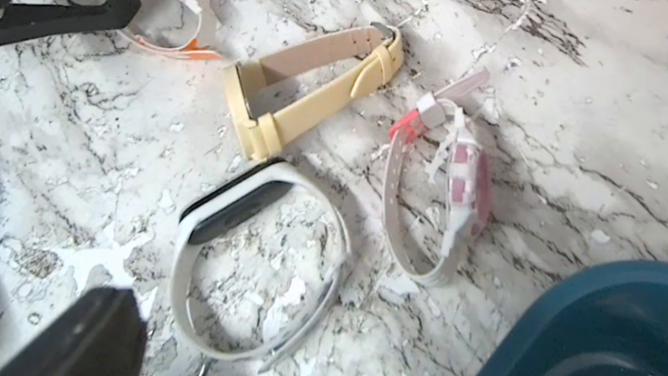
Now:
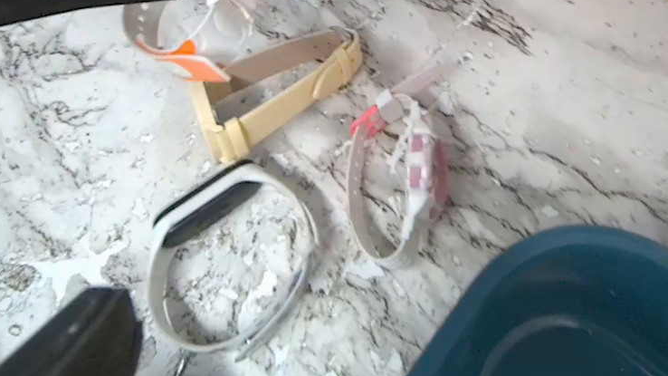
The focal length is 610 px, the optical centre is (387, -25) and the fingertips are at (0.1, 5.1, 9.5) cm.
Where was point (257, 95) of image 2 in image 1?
[292, 90]
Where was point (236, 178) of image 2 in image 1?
[267, 177]
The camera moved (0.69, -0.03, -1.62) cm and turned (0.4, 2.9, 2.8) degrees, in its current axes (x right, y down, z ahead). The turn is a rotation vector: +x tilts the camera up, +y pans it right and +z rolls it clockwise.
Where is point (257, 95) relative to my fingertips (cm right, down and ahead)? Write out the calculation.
Same point in image 1: (292, 90)
Lens distortion: small
Without the rotation = (292, 90) rotated by (-0.4, -2.9, -2.8) degrees = (266, 101)
Disparity in x = 266 - 257 = 9 px, too small to triangulate
Estimated depth ≈ 29.2 cm
Right of the camera ≈ -6.2 cm
Down from the camera ≈ 5.4 cm
From the fingertips = (right, down, depth) - fingertips = (-6.2, 5.4, 29.2) - (0.1, 5.1, 9.5) = (-6.3, 0.3, 19.7) cm
Between the fingers? no
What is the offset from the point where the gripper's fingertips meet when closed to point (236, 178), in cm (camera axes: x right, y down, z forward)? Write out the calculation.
Same point in image 1: (267, 177)
Lens distortion: small, but non-square pixels can throw off triangulation
Estimated depth ≈ 25.1 cm
Right of the camera ≈ -6.2 cm
Down from the camera ≈ 7.8 cm
From the fingertips = (right, down, depth) - fingertips = (-6.2, 7.8, 25.1) - (0.1, 5.1, 9.5) = (-6.3, 2.7, 15.6) cm
Between the fingers? no
